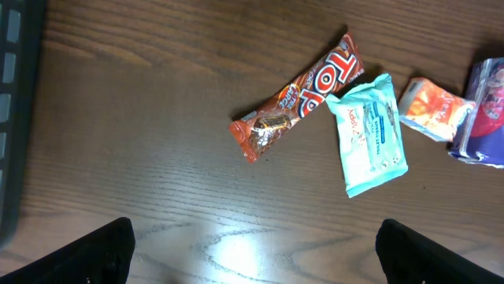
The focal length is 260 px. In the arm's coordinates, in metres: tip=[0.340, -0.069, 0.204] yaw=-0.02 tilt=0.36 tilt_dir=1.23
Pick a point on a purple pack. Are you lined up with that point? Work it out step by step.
Purple pack: pixel (476, 148)
Going straight down, the gripper lands at: (231, 150)
Offset right in the picture ≈ 0.268 m
Offset up in the picture ≈ 0.008 m
Picture right, in the arm's axes = (cos(yaw), sin(yaw)) = (cos(-0.02), sin(-0.02)) = (1.000, -0.020)
Picture up, in the arm's axes = (-sin(yaw), cos(yaw)) = (0.020, 1.000)
Move = offset right × picture right + offset up × picture up = 0.268 × (1.000, -0.020) + 0.008 × (0.020, 1.000) = (0.268, 0.003) m
New position = tip + move = (0.340, -0.069) + (0.268, 0.003) = (0.608, -0.066) m
Length of the move = √(0.268² + 0.003²) = 0.268 m
Lined up (within 0.02 m)? 0.268 ≥ 0.02, so no
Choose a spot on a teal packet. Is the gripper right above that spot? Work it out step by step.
Teal packet: pixel (365, 110)
Going straight down, the gripper lands at: (231, 150)
Offset right in the picture ≈ 0.143 m
Offset up in the picture ≈ 0.048 m
Picture right, in the arm's axes = (cos(yaw), sin(yaw)) = (cos(-0.02), sin(-0.02)) = (1.000, -0.020)
Picture up, in the arm's axes = (-sin(yaw), cos(yaw)) = (0.020, 1.000)
Move = offset right × picture right + offset up × picture up = 0.143 × (1.000, -0.020) + 0.048 × (0.020, 1.000) = (0.144, 0.045) m
New position = tip + move = (0.340, -0.069) + (0.144, 0.045) = (0.484, -0.024) m
Length of the move = √(0.144² + 0.045²) = 0.151 m
Lined up (within 0.02 m)? 0.151 ≥ 0.02, so no
